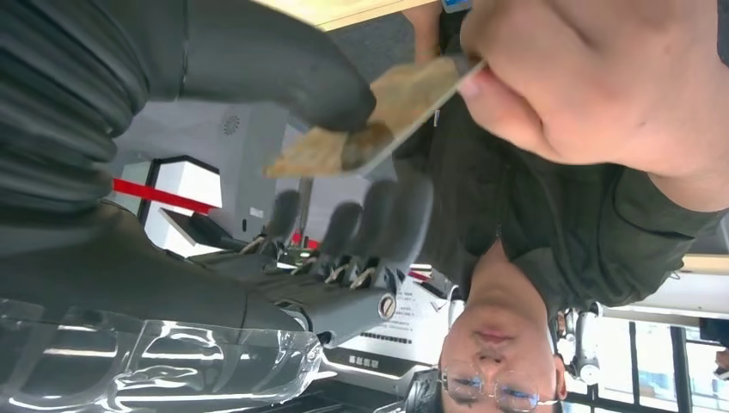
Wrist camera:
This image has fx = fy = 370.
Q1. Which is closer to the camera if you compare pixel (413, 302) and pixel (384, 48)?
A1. pixel (384, 48)

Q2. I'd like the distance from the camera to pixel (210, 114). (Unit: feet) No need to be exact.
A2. 8

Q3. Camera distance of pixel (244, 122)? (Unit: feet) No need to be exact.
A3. 5

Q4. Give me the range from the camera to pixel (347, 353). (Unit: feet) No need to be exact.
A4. 24

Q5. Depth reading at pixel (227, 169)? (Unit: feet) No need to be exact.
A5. 5

